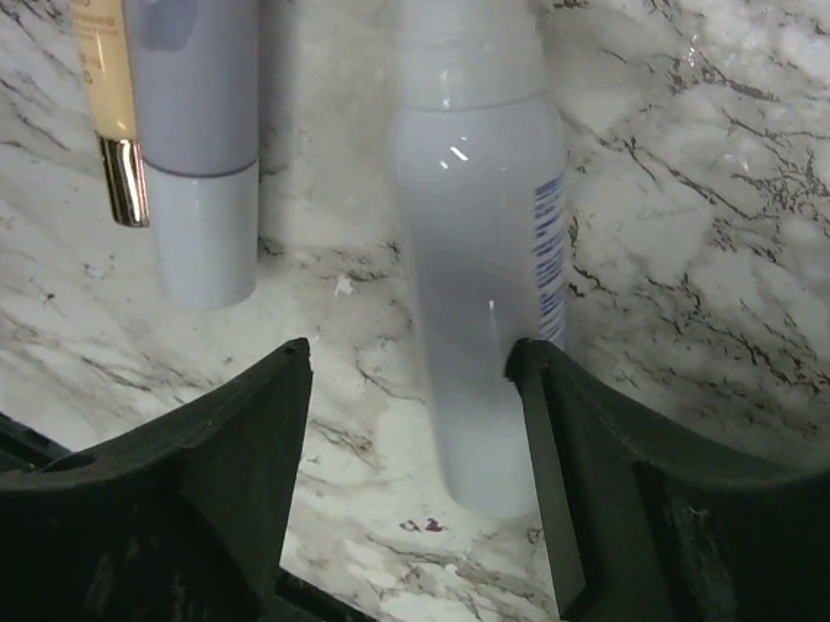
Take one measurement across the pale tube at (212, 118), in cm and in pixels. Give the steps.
Physical size ≈ 2.9 cm
Endpoints: (138, 118), (258, 118)
Size in the image = 258 − 138 = 120 px
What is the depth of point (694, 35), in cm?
14.0
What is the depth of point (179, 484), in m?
0.073
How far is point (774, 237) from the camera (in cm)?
16.5
